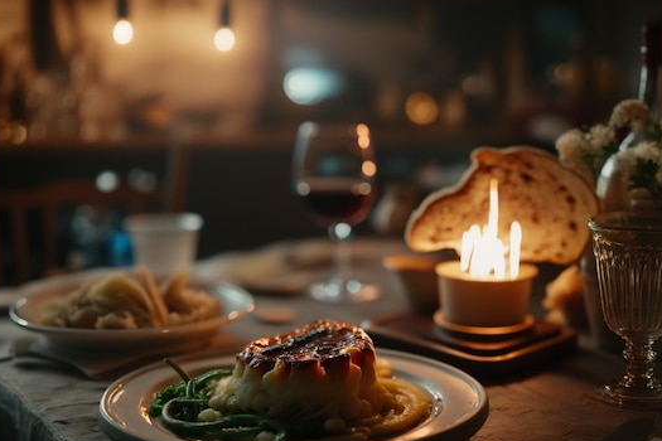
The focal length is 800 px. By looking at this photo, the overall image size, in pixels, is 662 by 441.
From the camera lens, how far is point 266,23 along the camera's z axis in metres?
3.86

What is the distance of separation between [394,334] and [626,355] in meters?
0.32

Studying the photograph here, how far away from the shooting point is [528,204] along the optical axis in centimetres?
119

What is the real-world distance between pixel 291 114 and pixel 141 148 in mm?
837

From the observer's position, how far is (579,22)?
14.4ft

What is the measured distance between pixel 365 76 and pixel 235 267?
247cm

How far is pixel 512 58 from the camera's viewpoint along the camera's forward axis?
4.29 m

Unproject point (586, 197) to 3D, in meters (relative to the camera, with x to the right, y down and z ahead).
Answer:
(0.36, -0.03, 1.13)

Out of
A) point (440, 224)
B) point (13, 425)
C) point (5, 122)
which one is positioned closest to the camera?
point (13, 425)

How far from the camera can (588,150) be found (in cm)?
114

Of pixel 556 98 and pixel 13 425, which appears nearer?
pixel 13 425

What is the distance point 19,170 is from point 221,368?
2775 mm

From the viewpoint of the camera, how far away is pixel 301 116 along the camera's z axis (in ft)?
13.0

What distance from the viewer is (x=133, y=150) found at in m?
3.47

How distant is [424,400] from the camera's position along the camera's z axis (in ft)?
2.76

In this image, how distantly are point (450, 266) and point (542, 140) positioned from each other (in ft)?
8.94

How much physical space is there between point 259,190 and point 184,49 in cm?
76

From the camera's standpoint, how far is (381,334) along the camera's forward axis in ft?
3.76

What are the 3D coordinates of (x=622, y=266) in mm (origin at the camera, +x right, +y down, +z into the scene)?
(340, 54, 931)

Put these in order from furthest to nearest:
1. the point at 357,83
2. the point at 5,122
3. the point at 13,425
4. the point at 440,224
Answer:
the point at 357,83, the point at 5,122, the point at 440,224, the point at 13,425

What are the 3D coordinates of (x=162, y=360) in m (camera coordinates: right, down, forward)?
(-0.21, 0.18, 0.99)

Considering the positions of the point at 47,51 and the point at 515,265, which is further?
the point at 47,51

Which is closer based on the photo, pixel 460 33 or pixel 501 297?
pixel 501 297
